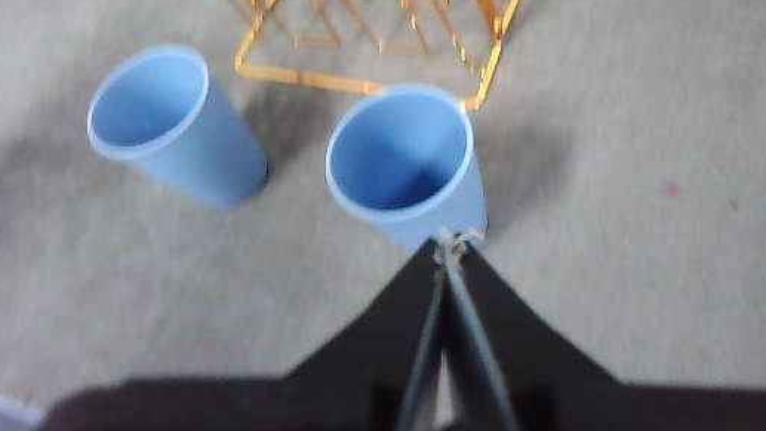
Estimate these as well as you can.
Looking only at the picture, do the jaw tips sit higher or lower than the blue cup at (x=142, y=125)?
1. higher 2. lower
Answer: 2.
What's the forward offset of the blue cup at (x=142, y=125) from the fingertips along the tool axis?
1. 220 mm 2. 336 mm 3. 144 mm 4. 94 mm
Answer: 2.
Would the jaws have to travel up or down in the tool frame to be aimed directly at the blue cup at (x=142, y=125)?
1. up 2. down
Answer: 2.
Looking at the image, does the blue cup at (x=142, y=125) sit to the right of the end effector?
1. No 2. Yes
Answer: 1.
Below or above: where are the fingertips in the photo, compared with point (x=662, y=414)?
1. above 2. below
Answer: 1.
